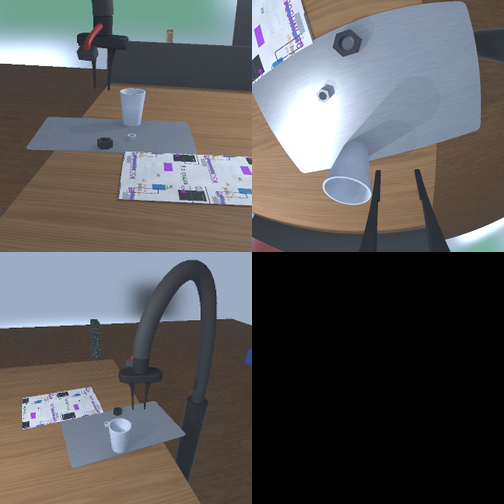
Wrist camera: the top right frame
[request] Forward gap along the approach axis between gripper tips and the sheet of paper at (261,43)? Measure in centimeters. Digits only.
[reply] 9.9
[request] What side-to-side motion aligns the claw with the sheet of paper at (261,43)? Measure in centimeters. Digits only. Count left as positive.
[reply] +22.1
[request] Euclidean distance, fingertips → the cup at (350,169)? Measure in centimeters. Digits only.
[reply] 6.9
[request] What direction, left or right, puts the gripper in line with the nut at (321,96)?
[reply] left
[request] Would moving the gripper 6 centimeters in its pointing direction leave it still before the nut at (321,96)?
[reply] yes
